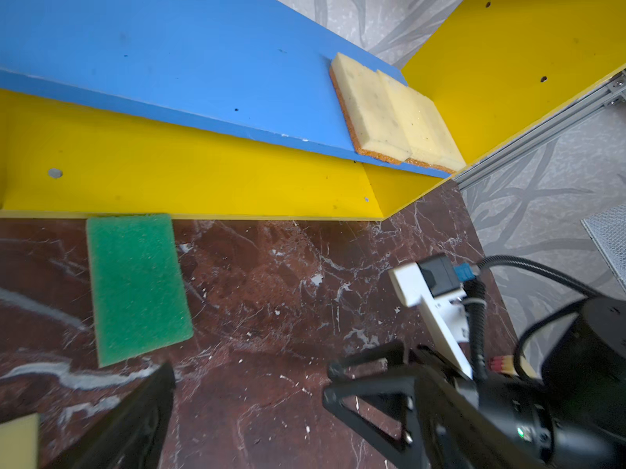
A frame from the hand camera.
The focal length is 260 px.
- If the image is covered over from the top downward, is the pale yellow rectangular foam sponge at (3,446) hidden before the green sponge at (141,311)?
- no
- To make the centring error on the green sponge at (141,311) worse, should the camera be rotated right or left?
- right
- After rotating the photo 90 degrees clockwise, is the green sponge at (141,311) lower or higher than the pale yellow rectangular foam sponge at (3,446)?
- lower
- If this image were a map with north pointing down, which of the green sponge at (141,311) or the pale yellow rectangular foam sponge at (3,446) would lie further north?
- the pale yellow rectangular foam sponge
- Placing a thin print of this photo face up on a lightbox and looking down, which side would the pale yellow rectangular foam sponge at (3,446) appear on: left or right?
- left
